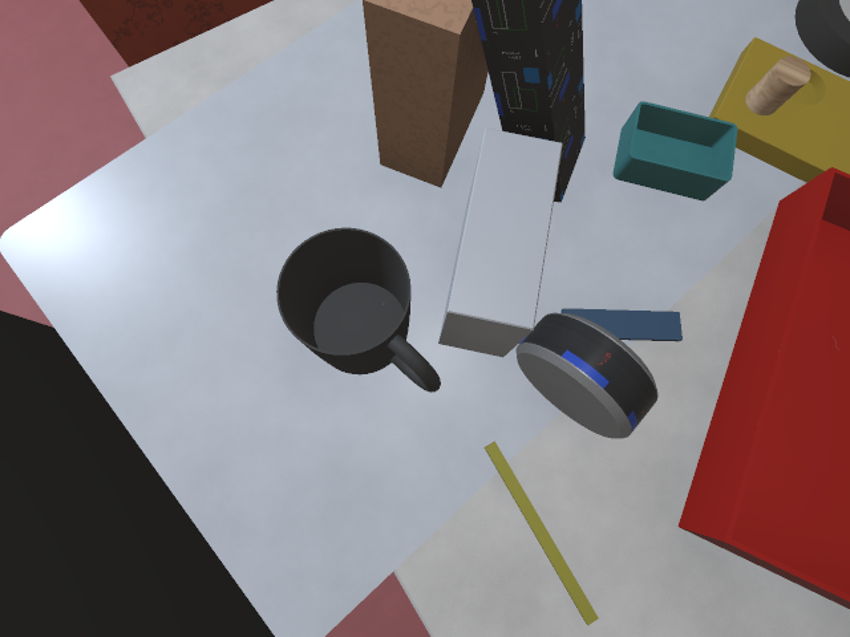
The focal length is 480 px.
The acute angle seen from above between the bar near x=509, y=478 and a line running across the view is 60 deg.
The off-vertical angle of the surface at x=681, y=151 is 90 deg.
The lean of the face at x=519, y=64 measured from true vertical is 0 deg.
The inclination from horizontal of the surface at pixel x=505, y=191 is 0 deg.
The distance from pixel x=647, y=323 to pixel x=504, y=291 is 15 cm.
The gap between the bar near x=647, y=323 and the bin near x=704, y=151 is 10 cm.
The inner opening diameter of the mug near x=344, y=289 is 7 cm.
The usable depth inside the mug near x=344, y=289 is 9 cm.
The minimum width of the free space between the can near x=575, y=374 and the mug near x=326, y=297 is 5 cm.
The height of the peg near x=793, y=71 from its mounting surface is 3 cm.
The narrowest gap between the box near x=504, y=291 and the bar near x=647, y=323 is 4 cm.
